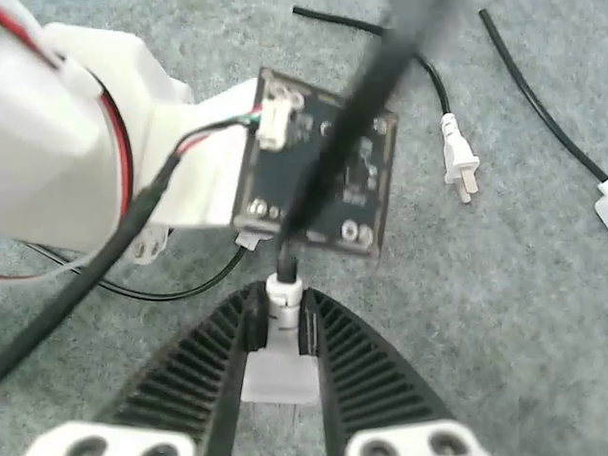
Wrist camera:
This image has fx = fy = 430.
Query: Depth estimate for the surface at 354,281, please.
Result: 9.1 in
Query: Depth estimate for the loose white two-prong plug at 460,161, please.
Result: 9.0 in
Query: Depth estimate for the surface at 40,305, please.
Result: 8.6 in
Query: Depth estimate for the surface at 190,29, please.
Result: 10.1 in
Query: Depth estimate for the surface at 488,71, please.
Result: 10.5 in
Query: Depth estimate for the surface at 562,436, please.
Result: 8.8 in
